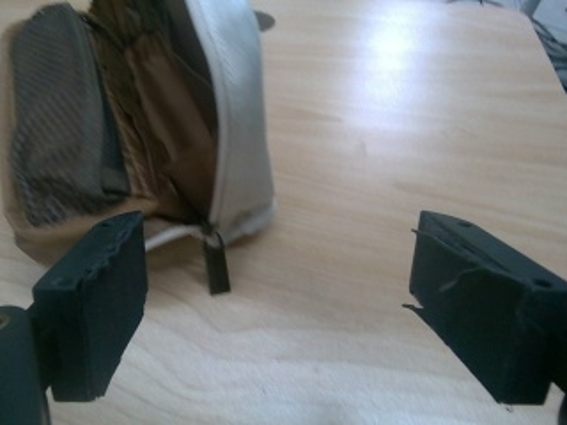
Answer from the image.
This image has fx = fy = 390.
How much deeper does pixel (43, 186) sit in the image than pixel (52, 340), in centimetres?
8.9 centimetres
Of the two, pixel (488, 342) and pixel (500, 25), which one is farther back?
pixel (500, 25)
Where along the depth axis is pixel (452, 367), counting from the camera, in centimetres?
16.1 centimetres
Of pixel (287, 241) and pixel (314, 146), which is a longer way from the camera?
pixel (314, 146)
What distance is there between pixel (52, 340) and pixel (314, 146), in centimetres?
20.0 centimetres
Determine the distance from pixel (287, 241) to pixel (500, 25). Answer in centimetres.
31.0 centimetres
